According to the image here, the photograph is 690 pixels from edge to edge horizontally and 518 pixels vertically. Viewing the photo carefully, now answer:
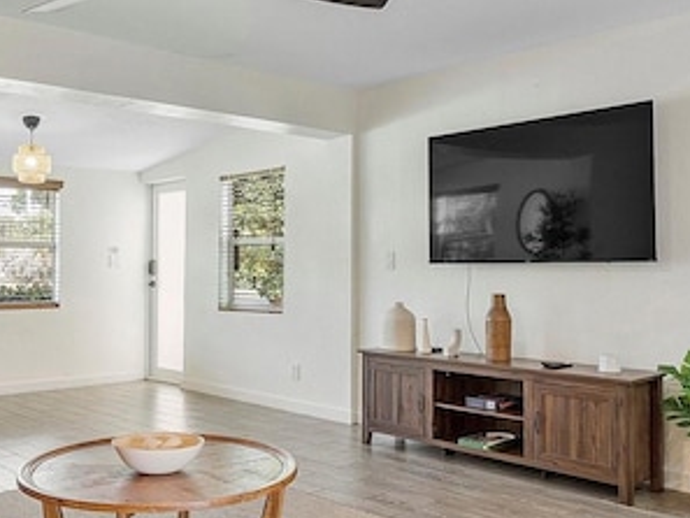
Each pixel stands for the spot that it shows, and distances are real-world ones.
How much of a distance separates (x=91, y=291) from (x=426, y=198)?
12.6ft

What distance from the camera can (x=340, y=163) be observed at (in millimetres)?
6028

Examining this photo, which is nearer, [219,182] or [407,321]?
[407,321]

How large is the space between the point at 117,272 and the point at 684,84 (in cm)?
556

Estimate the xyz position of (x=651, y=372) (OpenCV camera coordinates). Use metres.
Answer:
(1.64, 0.62, 4.35)

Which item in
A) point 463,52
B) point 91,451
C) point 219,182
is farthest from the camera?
point 219,182

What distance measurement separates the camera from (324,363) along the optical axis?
20.1ft

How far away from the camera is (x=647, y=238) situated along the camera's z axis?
4.34 metres

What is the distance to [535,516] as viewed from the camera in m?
3.82

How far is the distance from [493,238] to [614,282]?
30.0 inches

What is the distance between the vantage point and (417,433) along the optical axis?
497cm

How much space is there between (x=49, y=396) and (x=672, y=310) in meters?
5.27

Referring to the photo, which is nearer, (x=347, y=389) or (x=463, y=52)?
(x=463, y=52)

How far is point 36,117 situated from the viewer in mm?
5805

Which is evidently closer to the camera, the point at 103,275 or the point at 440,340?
the point at 440,340

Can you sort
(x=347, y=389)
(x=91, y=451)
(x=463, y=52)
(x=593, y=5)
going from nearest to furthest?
1. (x=91, y=451)
2. (x=593, y=5)
3. (x=463, y=52)
4. (x=347, y=389)

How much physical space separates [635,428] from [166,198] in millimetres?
5452

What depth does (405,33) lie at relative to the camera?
178 inches

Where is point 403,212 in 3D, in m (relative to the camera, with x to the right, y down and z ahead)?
(0.40, -0.34, 5.67)

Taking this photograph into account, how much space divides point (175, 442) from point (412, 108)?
143 inches

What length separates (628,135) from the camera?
14.4 ft

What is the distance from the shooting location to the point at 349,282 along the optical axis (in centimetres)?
591

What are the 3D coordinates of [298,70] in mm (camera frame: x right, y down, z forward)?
(-343, -1306, 5287)
